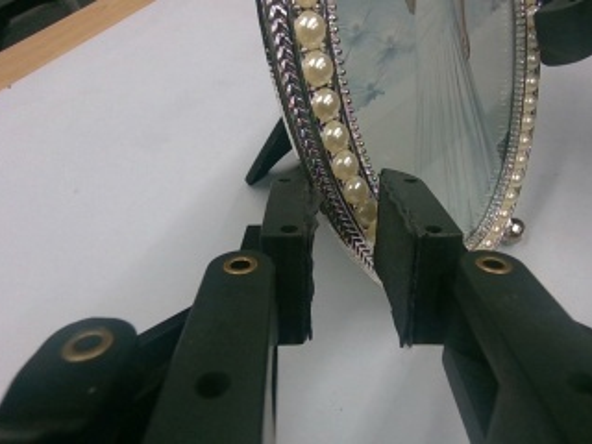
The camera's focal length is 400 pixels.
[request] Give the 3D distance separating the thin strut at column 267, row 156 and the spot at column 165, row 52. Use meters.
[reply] Approx. 0.168 m
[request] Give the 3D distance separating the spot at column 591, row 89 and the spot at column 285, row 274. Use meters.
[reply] Approx. 0.263 m
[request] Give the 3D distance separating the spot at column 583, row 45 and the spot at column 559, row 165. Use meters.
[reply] Approx. 0.085 m
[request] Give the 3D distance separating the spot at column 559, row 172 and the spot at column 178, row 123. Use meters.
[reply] Approx. 0.219 m
